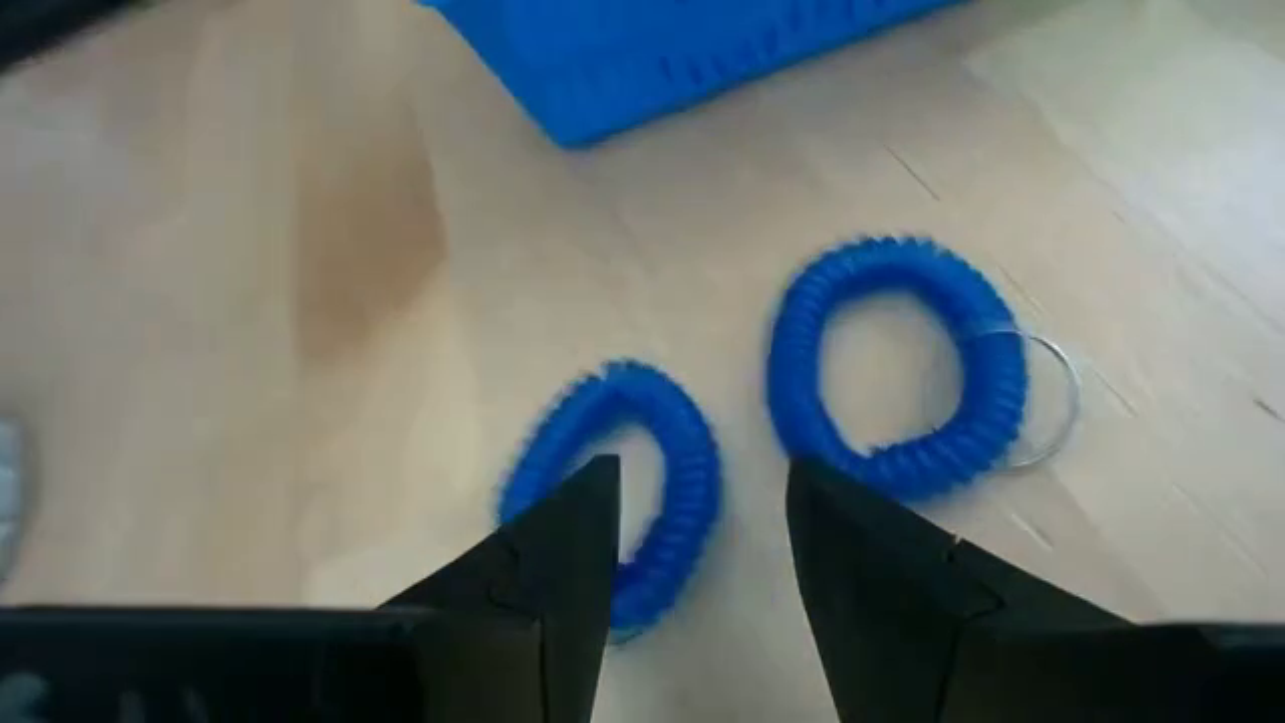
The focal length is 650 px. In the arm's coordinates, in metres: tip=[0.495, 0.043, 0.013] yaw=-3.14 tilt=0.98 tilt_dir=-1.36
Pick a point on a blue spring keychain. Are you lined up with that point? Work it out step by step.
Blue spring keychain: pixel (691, 489)
Going straight down, the gripper lands at: (719, 500)
Gap right in the image ≈ -0.005 m
Gap up in the image ≈ 0.002 m
Image right, in the arm's axes = (cos(yaw), sin(yaw)) = (cos(-3.14), sin(-3.14)) = (-1.000, -0.002)
Image up, in the arm's axes = (-sin(yaw), cos(yaw)) = (0.002, -1.000)
Move = gap right × image right + gap up × image up = -0.005 × (-1.000, -0.002) + 0.002 × (0.002, -1.000) = (0.005, -0.002) m
New position = tip + move = (0.495, 0.043) + (0.005, -0.002) = (0.500, 0.041) m
Distance to move = √(0.005² + (-0.002)²) = 0.005 m
Lined up (within 0.02 m)? 0.005 < 0.02, so yes
